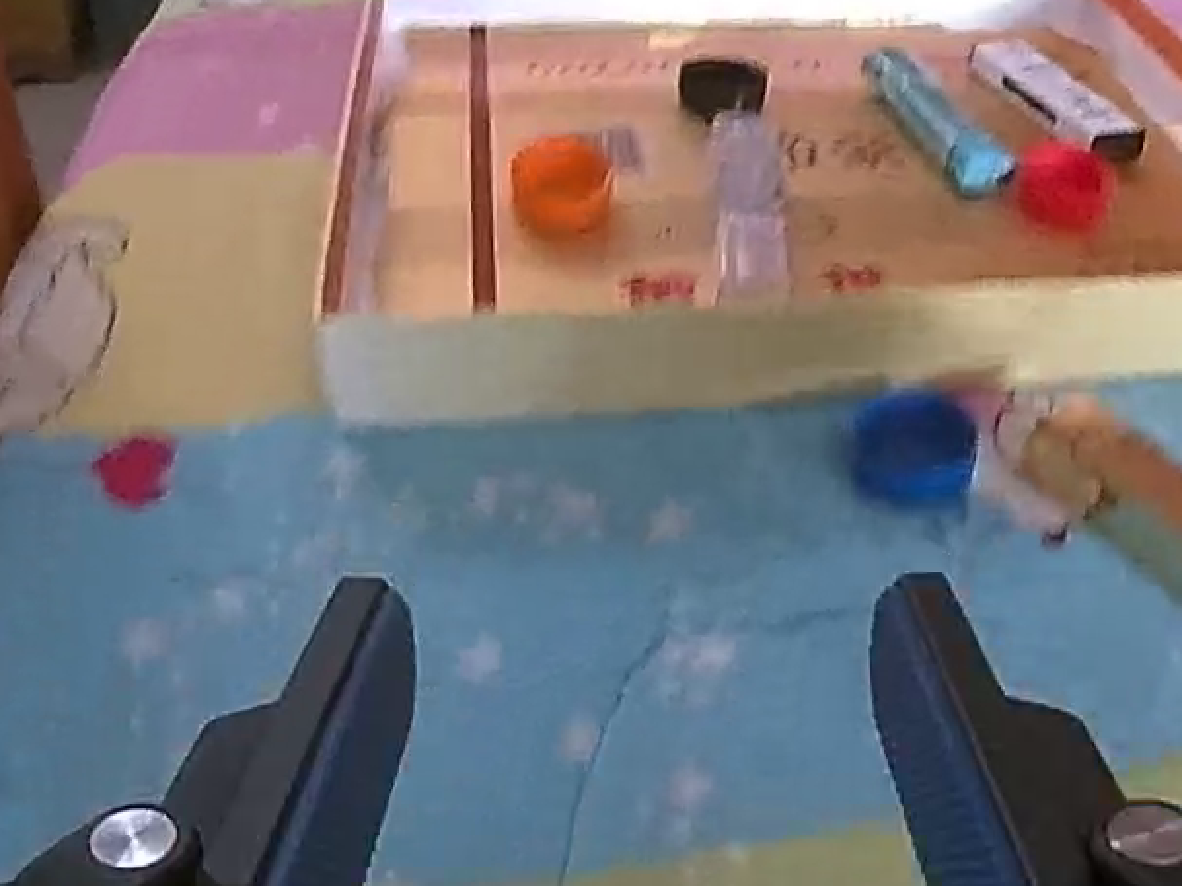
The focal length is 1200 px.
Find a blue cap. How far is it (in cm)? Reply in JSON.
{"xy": [906, 443], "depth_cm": 27.6}
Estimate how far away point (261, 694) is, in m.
0.217
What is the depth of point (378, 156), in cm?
36.9
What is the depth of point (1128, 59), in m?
0.448
